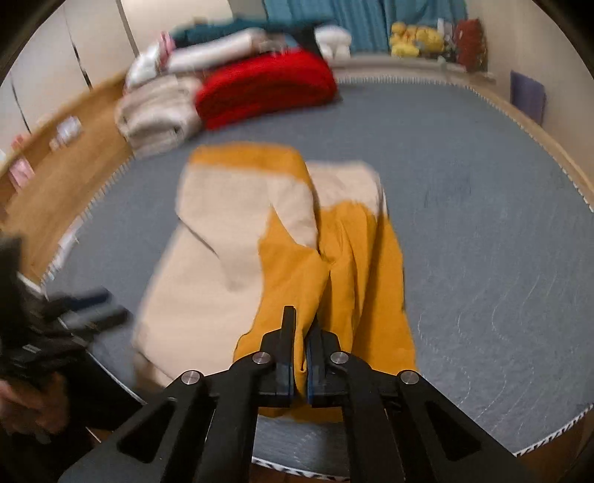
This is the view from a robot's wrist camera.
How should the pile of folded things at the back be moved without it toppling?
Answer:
Support it from underneath and keep it level, or move a few pieces at a time.
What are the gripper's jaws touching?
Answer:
A piece of fabric
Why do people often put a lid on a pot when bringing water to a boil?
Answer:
The lid traps heat and steam, so the water boils sooner and less energy is wasted.
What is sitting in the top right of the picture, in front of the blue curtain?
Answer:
It looks like a yellow plush toy.
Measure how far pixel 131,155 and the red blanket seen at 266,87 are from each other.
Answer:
Around 94.2 cm.
